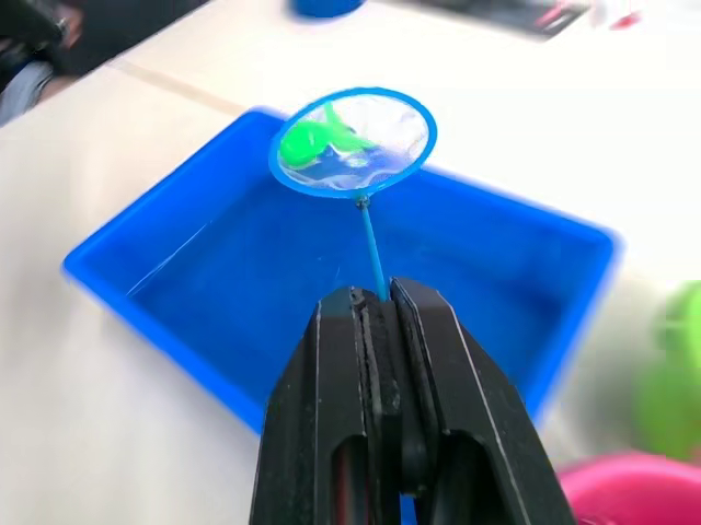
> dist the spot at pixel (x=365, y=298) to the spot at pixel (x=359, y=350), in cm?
approx. 1.5 cm
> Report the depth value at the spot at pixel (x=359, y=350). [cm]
approx. 6.7 cm
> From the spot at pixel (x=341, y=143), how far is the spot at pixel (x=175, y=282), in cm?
approx. 20.2 cm
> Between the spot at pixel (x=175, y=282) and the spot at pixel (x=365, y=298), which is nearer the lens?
the spot at pixel (x=365, y=298)
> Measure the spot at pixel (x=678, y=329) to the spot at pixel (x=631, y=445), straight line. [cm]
approx. 7.3 cm
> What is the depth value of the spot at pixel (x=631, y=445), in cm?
approx. 22.3 cm
